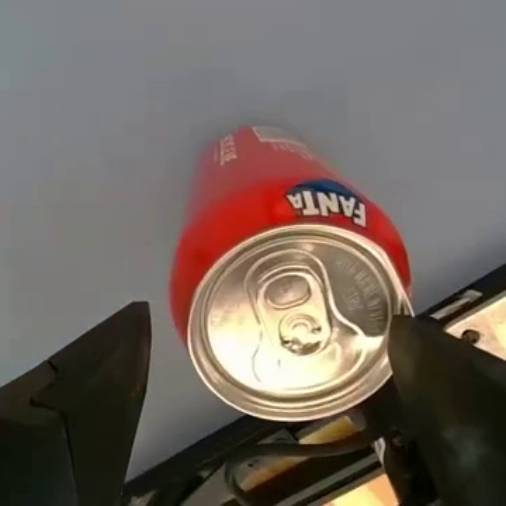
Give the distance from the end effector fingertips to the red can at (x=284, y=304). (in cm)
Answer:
roughly 0.7 cm
